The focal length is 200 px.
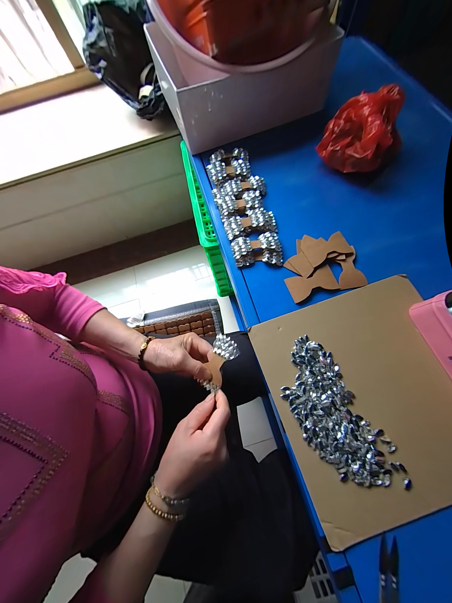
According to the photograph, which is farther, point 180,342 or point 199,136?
point 199,136

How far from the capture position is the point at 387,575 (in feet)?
0.759

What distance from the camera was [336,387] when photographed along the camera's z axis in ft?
0.954

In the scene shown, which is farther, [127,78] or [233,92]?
[127,78]

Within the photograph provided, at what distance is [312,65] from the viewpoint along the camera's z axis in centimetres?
42.2

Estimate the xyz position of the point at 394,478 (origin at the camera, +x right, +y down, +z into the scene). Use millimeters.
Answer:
(222, 233, 263)

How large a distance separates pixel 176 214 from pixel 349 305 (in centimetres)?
114.2

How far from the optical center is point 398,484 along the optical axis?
260mm

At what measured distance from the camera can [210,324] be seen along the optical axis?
20.71 inches

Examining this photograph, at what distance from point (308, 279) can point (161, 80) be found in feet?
3.152

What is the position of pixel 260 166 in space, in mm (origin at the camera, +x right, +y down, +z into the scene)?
(80, -310, 457)

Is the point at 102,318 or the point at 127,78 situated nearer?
the point at 102,318

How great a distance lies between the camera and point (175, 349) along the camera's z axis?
11.65 inches

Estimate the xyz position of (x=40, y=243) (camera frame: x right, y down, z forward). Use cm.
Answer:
(-103.4, -32.4, 111.5)

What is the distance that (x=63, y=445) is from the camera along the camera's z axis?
0.175m

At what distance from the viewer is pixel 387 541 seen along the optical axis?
0.242m

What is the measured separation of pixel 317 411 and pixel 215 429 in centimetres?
14.7

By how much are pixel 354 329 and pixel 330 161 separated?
35.4 centimetres

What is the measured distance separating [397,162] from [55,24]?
1.417 m

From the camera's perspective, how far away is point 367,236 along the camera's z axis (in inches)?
15.43

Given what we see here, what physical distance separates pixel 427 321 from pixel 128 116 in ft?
4.067

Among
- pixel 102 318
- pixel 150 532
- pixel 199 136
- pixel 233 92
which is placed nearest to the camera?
pixel 150 532

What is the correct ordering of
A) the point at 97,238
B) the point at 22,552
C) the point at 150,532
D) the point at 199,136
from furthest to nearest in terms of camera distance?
the point at 97,238 > the point at 199,136 > the point at 150,532 > the point at 22,552
